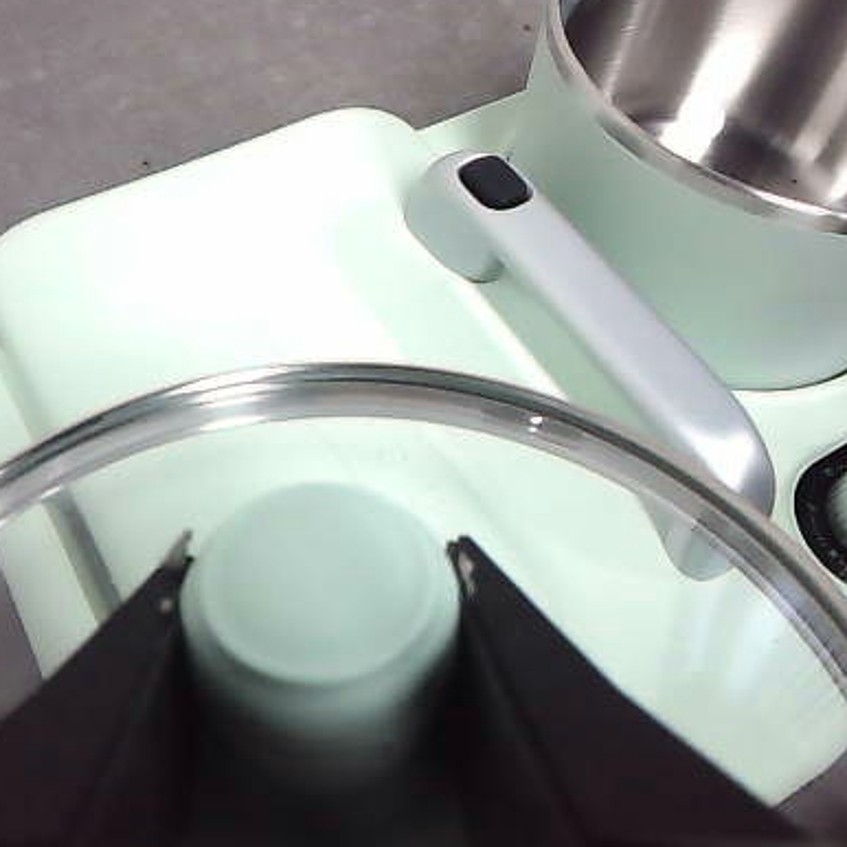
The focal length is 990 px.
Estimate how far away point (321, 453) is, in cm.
19.1
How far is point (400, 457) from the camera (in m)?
0.190
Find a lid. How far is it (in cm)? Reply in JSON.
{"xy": [751, 661], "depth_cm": 15.8}
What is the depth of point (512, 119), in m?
0.412
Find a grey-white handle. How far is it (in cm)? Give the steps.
Location: (488, 229)
Endpoints: (426, 171), (774, 470)
Apparent size = sqrt((774 - 426)^2 + (470 - 171)^2) = 459 px
Actual size: about 13.1 cm
Distance = focal length * actual size / apparent size = 990 * 13.1 / 459 = 28.3 cm
